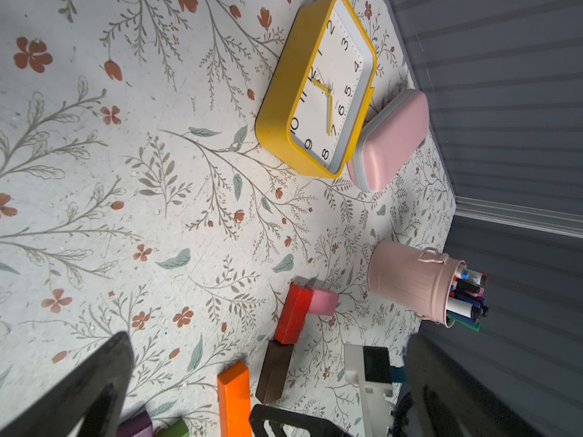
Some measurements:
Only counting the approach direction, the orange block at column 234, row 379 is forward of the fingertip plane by 96 millimetres.
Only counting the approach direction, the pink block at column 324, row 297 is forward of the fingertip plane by 190 millimetres.
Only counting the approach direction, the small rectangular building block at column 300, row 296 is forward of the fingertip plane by 166 millimetres.
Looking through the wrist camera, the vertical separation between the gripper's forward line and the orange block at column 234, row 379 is 180 millimetres down.
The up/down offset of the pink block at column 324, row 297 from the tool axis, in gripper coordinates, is 179 millimetres down.
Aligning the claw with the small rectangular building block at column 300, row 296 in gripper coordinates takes 33 millimetres right and 152 millimetres down.
